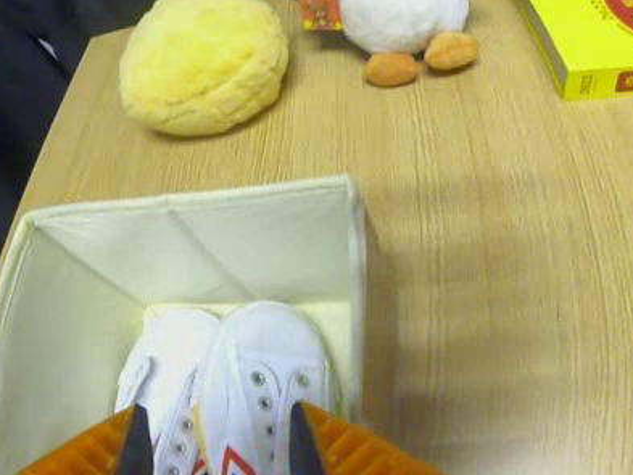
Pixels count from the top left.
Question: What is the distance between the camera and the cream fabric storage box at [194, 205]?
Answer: 24.6 centimeters from the camera.

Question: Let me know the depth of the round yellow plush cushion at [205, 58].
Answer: The depth is 39.8 centimeters.

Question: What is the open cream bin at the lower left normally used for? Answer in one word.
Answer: Storage

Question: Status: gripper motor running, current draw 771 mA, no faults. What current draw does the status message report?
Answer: 771 mA

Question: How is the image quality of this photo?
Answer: The photo is well lit but somewhat soft and low in detail.

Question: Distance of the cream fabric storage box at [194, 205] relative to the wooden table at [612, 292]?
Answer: That's roughly 29.0 centimeters.

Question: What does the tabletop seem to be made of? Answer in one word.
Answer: Wood

